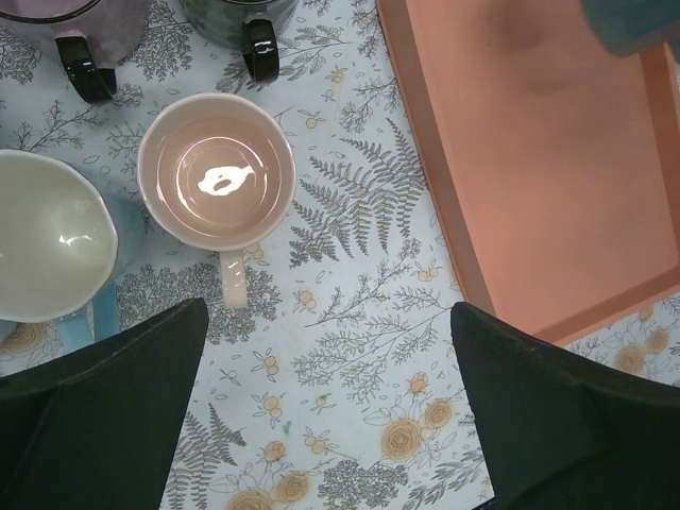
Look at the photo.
Going by the image alone, is the tray at (546, 135) on the right or the left of the mug at (71, 234)?
right
In the displayed image, does the mug at (71, 234) lie down or up relative to the tray at (546, 135)?
down
